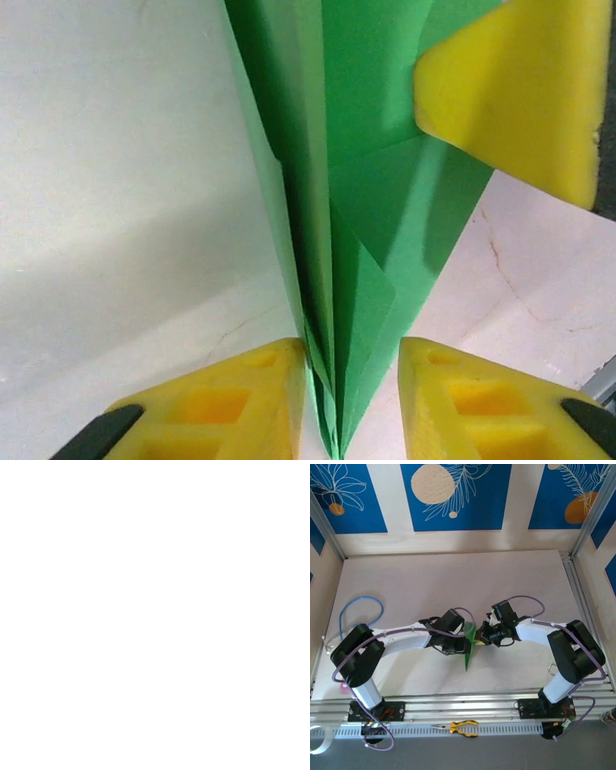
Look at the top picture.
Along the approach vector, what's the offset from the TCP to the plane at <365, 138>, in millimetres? 15 mm in the pointing direction.
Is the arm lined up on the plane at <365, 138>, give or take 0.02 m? no
